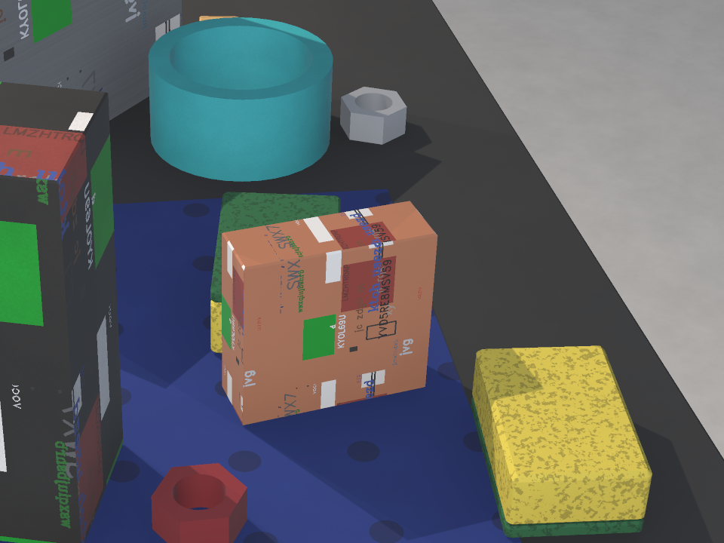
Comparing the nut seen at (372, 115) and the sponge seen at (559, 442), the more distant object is the nut.
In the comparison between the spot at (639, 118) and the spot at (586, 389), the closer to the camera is the spot at (586, 389).
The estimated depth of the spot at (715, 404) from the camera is 199.5cm.
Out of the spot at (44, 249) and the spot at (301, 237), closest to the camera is the spot at (44, 249).
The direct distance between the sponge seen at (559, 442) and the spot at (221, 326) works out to 16.7cm.
